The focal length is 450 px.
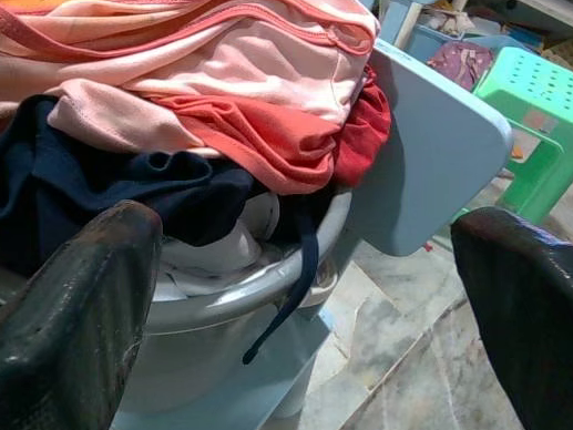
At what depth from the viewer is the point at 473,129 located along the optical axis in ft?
1.313

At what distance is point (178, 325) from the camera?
0.254 meters

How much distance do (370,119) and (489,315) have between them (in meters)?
0.309

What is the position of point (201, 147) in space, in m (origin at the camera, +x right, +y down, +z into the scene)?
(-0.049, -0.038, 0.254)

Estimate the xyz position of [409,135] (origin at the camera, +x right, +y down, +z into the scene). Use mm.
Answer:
(118, -76, 433)

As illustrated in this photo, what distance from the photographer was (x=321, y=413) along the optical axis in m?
0.864

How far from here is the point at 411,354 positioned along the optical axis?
38.58 inches

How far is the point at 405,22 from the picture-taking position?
1126mm

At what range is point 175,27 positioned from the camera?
0.293 m

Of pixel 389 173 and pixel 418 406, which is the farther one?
pixel 418 406

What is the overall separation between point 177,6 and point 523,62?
3.259 ft

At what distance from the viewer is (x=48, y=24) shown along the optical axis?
0.252m

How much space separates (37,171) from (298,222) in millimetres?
173

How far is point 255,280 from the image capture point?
28.8 cm

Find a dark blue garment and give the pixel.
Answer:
(87, 193)

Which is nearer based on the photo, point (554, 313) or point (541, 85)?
point (554, 313)

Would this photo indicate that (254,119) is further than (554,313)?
Yes
